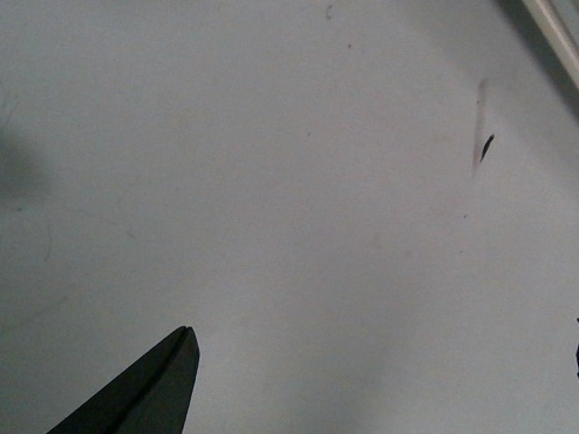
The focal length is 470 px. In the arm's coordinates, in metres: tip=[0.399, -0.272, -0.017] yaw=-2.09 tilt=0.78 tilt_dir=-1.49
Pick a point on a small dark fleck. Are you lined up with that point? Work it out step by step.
Small dark fleck: pixel (485, 147)
Spot straight below the gripper: (238, 279)
Offset right in the image ≈ 0.120 m
Offset up in the image ≈ 0.048 m
Image right, in the arm's axes = (cos(yaw), sin(yaw)) = (cos(-2.09), sin(-2.09)) = (-0.496, -0.868)
Image up, in the arm's axes = (-sin(yaw), cos(yaw)) = (0.868, -0.496)
Move = offset right · image right + offset up · image up = 0.120 · (-0.496, -0.868) + 0.048 · (0.868, -0.496) = (-0.018, -0.128) m
Target = tip + move = (0.399, -0.272) + (-0.018, -0.128) = (0.381, -0.400) m
Distance to move = √((-0.018)² + (-0.128)²) = 0.129 m
Lined up (within 0.02 m)? 0.129 ≥ 0.02, so no
